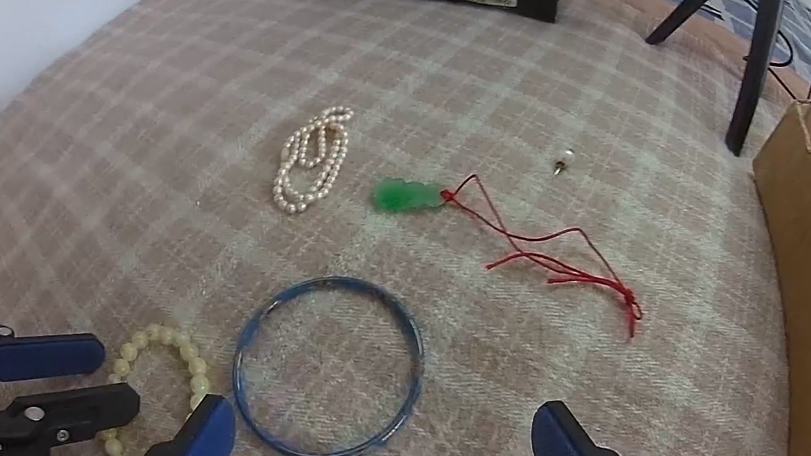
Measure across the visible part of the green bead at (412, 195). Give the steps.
True size ≈ 3.0 cm
Edges: (372, 195), (441, 195)
Size in the image = 441 - 372 = 69 px
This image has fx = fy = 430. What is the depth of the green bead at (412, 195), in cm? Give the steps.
Depth = focal length × true size / size in the image = 430 × 3.0 / 69 = 18.7 cm
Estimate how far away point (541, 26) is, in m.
0.269
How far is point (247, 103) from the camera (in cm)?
23.2
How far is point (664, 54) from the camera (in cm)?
25.5
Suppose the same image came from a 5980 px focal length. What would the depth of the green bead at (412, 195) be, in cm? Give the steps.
Depth = focal length × true size / size in the image = 5980 × 3.0 / 69 = 260.0 cm
